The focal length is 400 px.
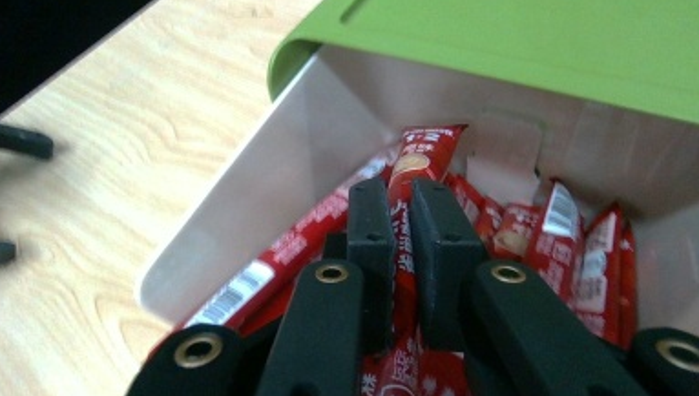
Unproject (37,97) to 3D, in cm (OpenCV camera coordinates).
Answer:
(-29.8, -9.6, 38.2)

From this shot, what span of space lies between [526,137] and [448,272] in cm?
10.9

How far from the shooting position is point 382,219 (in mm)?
84

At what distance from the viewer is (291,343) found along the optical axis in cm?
5.5

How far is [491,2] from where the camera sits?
126mm

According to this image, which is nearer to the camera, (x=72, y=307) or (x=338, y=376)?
(x=338, y=376)

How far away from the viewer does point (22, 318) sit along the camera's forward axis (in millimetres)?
246

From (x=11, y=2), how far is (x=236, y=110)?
617 mm

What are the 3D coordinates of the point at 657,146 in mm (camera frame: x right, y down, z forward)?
(106, -18, 133)

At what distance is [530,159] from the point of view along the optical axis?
0.562 feet

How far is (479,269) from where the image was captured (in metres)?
0.072

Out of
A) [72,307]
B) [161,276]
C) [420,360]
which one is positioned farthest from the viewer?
[72,307]

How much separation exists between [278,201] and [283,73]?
4.6 centimetres

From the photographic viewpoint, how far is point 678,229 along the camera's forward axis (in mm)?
137

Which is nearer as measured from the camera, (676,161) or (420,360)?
(420,360)

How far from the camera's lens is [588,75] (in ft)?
0.321

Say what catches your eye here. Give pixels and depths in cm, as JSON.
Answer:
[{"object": "white box", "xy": [247, 203], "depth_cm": 13.7}]

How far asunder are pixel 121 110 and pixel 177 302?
0.287 metres
